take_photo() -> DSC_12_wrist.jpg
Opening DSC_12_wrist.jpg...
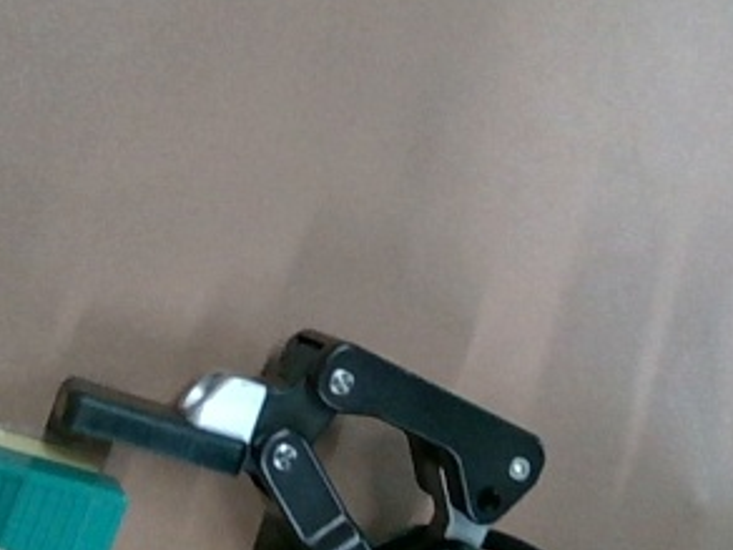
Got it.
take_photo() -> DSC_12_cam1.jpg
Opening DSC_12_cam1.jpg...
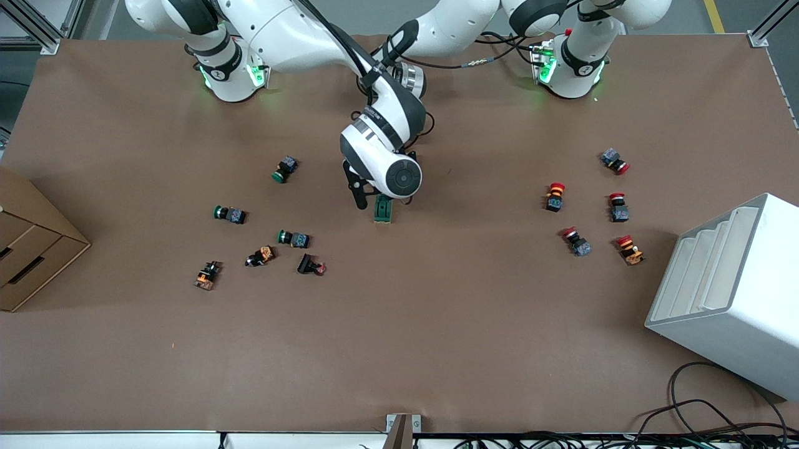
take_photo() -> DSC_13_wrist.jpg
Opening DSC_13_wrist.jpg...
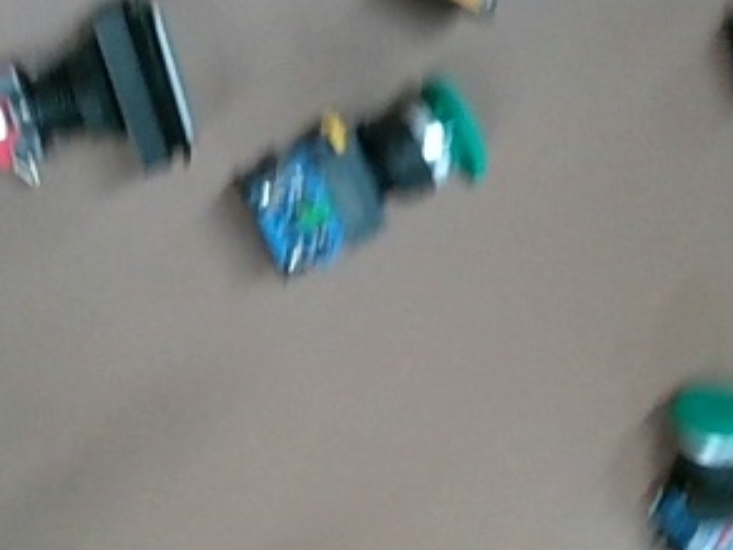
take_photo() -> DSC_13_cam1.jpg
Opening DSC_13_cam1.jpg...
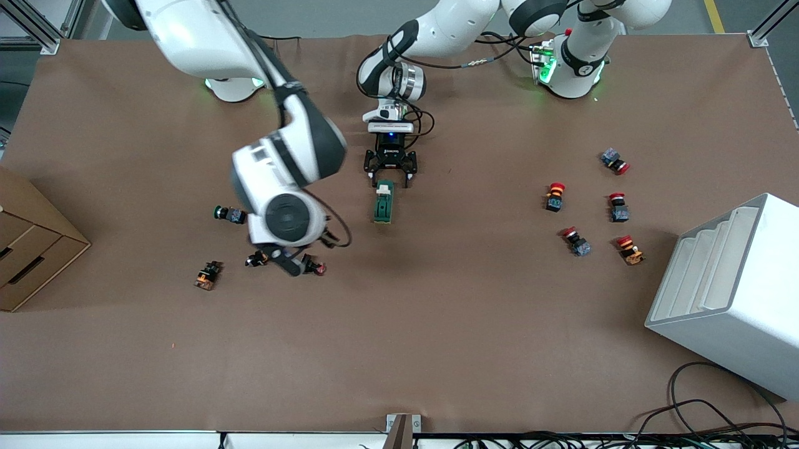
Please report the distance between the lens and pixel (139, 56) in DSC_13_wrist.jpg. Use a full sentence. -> The camera's distance to pixel (139, 56) in DSC_13_wrist.jpg comes out to 27.1 cm.
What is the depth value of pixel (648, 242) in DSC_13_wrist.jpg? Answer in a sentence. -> Judging by eye, pixel (648, 242) in DSC_13_wrist.jpg is 39.1 cm from the camera.
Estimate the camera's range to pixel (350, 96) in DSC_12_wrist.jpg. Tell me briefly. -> Pixel (350, 96) in DSC_12_wrist.jpg sits 23.8 cm from the camera.
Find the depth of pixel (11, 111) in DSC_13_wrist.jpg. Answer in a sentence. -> Measured from the camera, pixel (11, 111) in DSC_13_wrist.jpg is 27.5 cm away.
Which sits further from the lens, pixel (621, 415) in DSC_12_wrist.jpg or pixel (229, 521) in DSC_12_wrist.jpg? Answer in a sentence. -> For pixel (229, 521) in DSC_12_wrist.jpg versus pixel (621, 415) in DSC_12_wrist.jpg, the deeper object is pixel (621, 415) in DSC_12_wrist.jpg.
